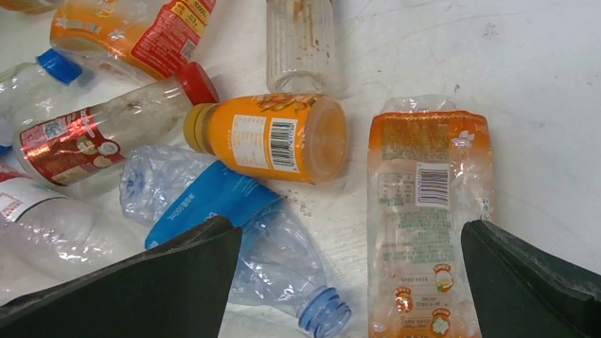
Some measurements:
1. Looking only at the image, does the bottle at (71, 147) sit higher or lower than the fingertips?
higher
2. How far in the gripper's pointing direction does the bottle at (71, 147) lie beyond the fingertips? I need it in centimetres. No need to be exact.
about 13 cm
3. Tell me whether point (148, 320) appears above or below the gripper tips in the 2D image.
below
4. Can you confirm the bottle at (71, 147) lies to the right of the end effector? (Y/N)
N
